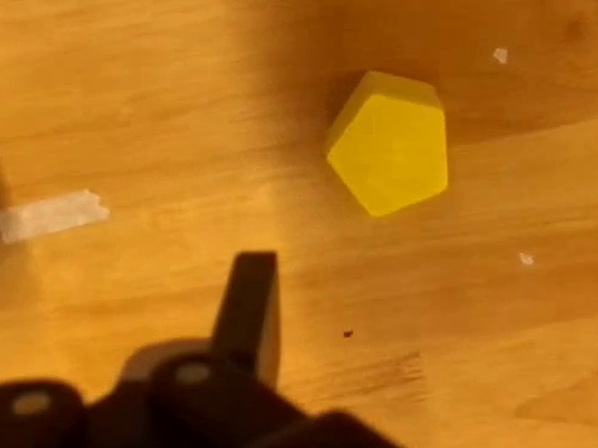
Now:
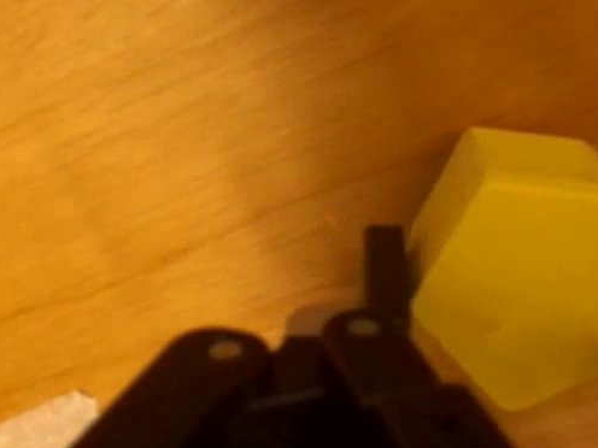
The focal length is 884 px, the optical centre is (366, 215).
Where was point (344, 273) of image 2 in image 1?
[282, 142]
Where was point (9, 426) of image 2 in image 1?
[32, 206]
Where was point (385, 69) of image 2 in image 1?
[331, 26]
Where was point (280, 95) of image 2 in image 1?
[265, 28]
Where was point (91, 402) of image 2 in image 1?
[96, 198]
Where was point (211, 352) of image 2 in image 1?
on the gripper
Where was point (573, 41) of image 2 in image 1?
[439, 34]
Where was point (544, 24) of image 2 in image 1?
[425, 21]
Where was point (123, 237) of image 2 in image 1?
[143, 95]
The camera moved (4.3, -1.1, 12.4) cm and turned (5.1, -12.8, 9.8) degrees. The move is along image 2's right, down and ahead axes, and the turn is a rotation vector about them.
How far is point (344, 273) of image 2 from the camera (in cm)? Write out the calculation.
In image 1: (282, 142)
Lens distortion: small
Without the rotation = (282, 142) rotated by (-5.1, 12.8, -9.8) degrees = (475, 219)
Disparity in x = 475 − 344 = 131 px
Pixels from centre = 475 − 366 = 109 px
Depth = (focal length × move right − pixels from centre × move ahead) ÷ disparity = (884 × 4.3 − 109 × 12.4) ÷ 131 = (3801.2 − 1351.6) ÷ 131 = 2449.6 ÷ 131 = 18.7 cm
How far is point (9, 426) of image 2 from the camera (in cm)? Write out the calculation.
In image 1: (32, 206)
Lens distortion: small
Without the rotation = (32, 206) rotated by (-5.1, 12.8, -9.8) degrees = (251, 321)
Disparity in x = 251 − 9 = 242 px
Pixels from centre = 251 − 366 = -115 px
Depth = (focal length × move right − pixels from centre × move ahead) ÷ disparity = (884 × 4.3 − (-115) × 12.4) ÷ 242 = (3801.2 − (-1426)) ÷ 242 = 5227.2 ÷ 242 = 21.6 cm
